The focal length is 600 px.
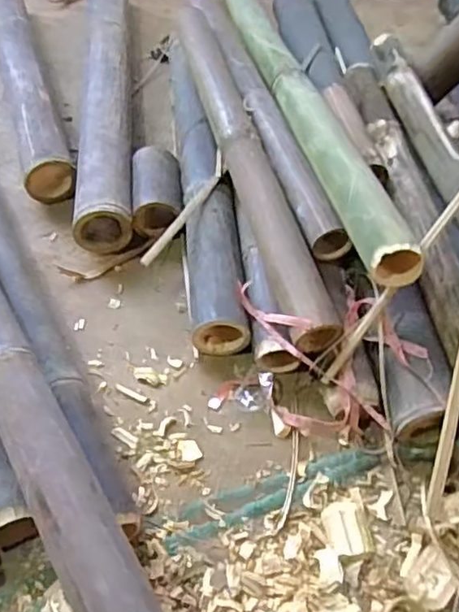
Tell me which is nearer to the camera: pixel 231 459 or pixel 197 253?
pixel 231 459

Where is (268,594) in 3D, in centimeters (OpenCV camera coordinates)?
(3.8, 28.4, 58.2)

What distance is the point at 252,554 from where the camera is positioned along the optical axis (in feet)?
1.998

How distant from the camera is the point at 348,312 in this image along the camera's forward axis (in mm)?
732

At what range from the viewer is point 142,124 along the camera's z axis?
1055 mm

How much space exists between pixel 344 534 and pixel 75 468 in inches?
11.45

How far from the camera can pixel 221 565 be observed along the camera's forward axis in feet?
1.969

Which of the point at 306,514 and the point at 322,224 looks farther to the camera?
the point at 322,224

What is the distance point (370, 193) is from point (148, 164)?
1.189ft

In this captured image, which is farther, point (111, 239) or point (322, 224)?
point (111, 239)

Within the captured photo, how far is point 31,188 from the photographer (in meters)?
0.906

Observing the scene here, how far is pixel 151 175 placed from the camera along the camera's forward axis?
889 millimetres

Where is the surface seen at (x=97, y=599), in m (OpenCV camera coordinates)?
(-0.101, 0.224, 0.448)

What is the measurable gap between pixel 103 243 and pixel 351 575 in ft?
1.749

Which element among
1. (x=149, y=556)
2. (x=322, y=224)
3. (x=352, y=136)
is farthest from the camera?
(x=352, y=136)

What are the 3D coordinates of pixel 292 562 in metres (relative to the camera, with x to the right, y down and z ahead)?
(0.064, 0.261, 0.604)

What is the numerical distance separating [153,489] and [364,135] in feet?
1.837

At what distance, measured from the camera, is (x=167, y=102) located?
1.088m

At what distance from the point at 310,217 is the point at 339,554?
0.401 metres

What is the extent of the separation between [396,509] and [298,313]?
0.775 feet

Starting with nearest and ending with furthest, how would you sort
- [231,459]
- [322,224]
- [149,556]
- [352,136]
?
1. [149,556]
2. [231,459]
3. [322,224]
4. [352,136]

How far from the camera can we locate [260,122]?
2.924ft

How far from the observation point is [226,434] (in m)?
0.700
